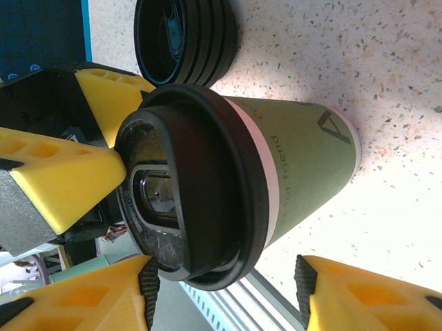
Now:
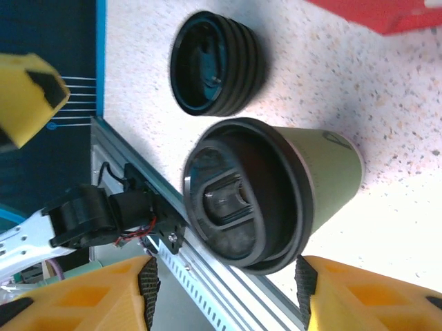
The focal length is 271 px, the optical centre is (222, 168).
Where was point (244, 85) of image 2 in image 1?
[211, 50]
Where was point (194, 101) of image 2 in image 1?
[162, 75]
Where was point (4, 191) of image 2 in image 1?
hidden
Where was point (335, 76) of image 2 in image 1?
[314, 28]
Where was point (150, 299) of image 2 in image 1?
on the gripper
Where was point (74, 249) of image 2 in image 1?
[60, 244]
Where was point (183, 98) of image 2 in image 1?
[150, 74]
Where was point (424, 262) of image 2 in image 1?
[428, 248]
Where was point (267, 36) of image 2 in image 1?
out of view
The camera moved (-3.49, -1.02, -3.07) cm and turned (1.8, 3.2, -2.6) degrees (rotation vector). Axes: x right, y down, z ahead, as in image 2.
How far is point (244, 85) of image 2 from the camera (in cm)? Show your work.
In image 1: (211, 50)
Lens distortion: small
Corrected for the turn = (211, 50) rotated by (-1.8, -3.2, 2.6) degrees = (201, 59)
Shift in x = 201 − 244 = -43 px
Pixels from centre = 201 − 222 = -21 px
Depth = (focal length × move right − pixels from centre × move ahead) / shift = (271 × (-3.49) − (-21) × (-3.07)) / (-43) = (-945.79 − 64.47) / (-43) = -1010.26 / (-43) = 23.5 cm
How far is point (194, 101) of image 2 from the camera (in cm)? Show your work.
In image 1: (162, 75)
Lens distortion: small
Corrected for the turn = (162, 75) rotated by (-1.8, -3.2, 2.6) degrees = (151, 80)
Shift in x = 151 − 194 = -43 px
Pixels from centre = 151 − 222 = -71 px
Depth = (focal length × move right − pixels from centre × move ahead) / shift = (271 × (-3.49) − (-71) × (-3.07)) / (-43) = (-945.79 − 217.97) / (-43) = -1163.76 / (-43) = 27.1 cm
